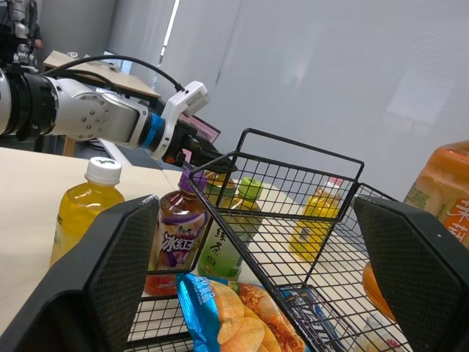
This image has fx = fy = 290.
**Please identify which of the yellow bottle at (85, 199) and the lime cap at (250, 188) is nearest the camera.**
The yellow bottle

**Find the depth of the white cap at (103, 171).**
Around 25.8 centimetres

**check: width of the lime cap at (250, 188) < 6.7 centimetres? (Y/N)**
Y

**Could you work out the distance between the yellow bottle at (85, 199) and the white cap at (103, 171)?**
Around 3.1 centimetres

